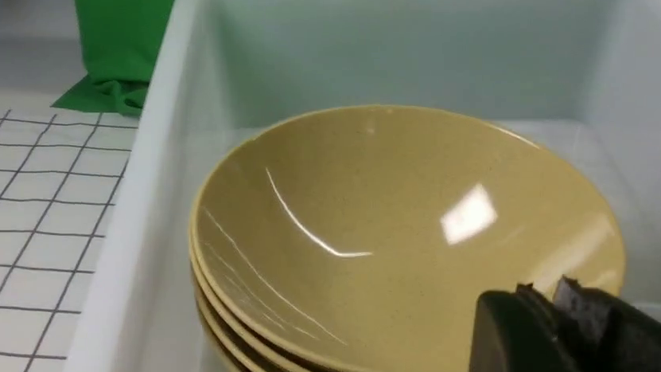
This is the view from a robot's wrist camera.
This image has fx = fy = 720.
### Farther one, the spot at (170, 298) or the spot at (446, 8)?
The spot at (446, 8).

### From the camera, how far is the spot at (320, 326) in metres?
~0.415 m.

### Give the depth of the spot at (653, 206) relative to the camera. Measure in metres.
~0.580 m.

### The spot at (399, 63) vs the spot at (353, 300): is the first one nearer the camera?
No.

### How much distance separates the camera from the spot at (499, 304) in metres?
~0.111 m.

